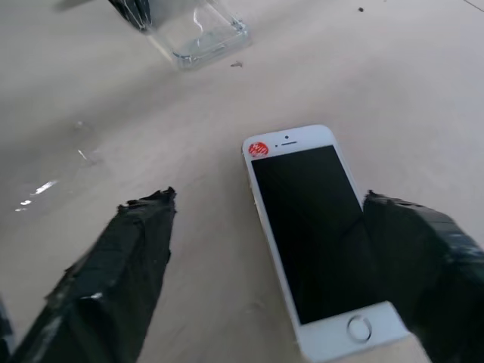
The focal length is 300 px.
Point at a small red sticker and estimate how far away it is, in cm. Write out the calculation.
Position in the image: (258, 149)
Opposite edges: (248, 151), (267, 147)
Apparent span = sqrt((267 - 248)^2 + (151 - 147)^2) = 19 px
Physical span ≈ 1.1 cm
Distance from the camera = focal length * physical span / apparent span = 300 * 1.1 / 19 = 17.4 cm
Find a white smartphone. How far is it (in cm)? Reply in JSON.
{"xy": [336, 321], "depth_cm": 12.3}
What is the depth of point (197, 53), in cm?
21.7
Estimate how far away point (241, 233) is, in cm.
15.1
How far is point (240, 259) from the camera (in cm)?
14.3
